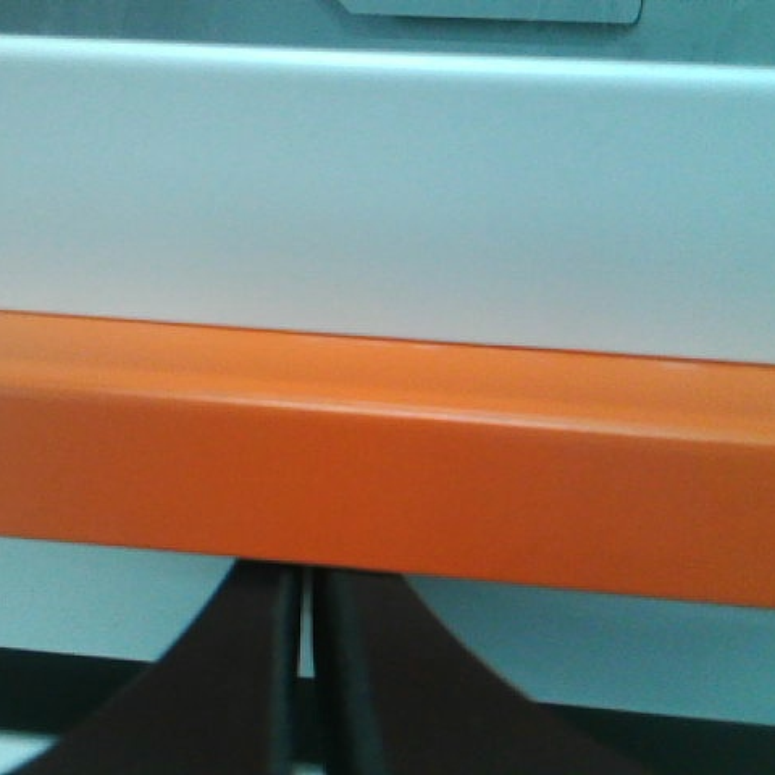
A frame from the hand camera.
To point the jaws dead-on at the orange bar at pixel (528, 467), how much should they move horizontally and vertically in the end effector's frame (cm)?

2.4 cm to the right, then 2.9 cm up

